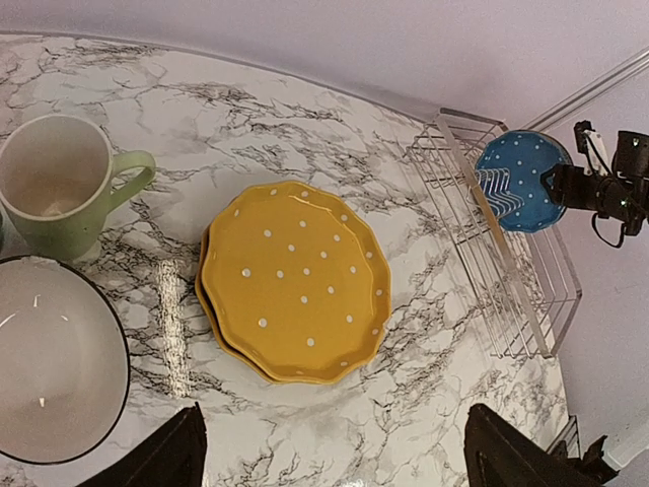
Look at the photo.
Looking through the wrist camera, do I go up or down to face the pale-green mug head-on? Up.
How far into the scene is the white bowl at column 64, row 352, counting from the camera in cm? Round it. 20 centimeters.
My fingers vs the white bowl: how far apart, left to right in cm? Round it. Left 21 centimeters.
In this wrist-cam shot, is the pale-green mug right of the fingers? Nope.
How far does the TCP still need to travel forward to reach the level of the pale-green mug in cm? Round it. 14 centimeters.
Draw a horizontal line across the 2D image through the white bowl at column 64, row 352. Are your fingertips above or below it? Below.
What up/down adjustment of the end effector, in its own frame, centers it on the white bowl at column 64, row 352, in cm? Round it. Down 7 centimeters.
